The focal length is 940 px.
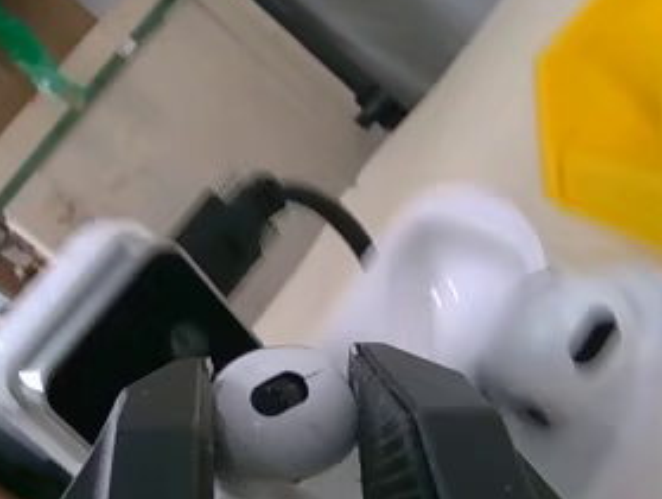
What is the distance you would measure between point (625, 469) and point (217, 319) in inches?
3.69

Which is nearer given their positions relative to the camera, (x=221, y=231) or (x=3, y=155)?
(x=221, y=231)

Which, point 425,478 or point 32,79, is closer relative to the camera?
point 425,478

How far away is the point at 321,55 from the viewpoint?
3.608ft

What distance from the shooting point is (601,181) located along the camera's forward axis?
38.5 cm

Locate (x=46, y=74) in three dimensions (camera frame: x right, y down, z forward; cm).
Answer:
(-30.8, -18.8, 99.7)

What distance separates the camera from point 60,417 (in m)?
0.168

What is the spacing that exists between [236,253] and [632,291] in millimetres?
105

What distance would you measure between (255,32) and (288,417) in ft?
3.311

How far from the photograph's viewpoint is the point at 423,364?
0.309 ft

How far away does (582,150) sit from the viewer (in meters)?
0.416

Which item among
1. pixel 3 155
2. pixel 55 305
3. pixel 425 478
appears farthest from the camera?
pixel 3 155

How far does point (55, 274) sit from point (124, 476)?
0.118 meters

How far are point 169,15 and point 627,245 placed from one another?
0.728 m

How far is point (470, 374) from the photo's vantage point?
116 mm

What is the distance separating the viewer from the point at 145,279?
17.1cm

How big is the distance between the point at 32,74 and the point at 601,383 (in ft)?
3.210

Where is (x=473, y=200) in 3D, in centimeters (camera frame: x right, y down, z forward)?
(1.9, -0.6, 12.9)

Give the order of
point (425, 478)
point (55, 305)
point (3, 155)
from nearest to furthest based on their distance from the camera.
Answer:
point (425, 478), point (55, 305), point (3, 155)

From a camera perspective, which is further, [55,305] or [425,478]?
[55,305]

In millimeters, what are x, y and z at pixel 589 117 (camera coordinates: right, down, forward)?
(110, -56, 420)

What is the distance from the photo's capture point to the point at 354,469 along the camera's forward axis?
119 millimetres

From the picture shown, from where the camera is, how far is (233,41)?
106.2cm
